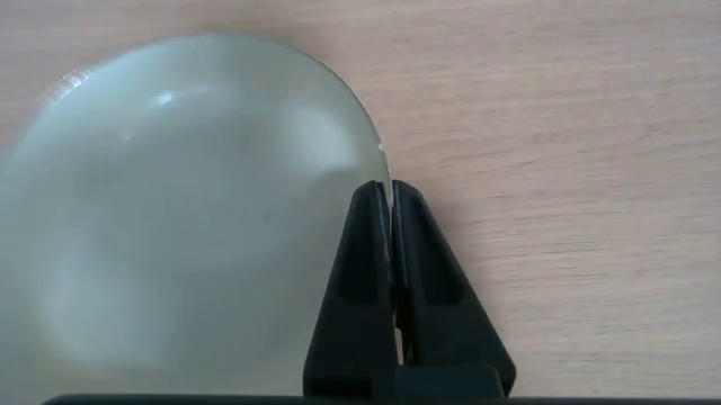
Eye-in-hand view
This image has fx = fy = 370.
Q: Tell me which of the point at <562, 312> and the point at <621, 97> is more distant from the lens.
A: The point at <621, 97>
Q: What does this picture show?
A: A black two-fingered gripper is at the rim of a shiny, pale round dish on a light wood-grain surface.
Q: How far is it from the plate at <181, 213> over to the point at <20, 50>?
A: ~13.0 cm
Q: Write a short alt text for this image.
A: Black gripper at a pale dish's rim
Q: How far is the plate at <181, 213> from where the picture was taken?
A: ~14.6 cm
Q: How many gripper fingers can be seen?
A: Two
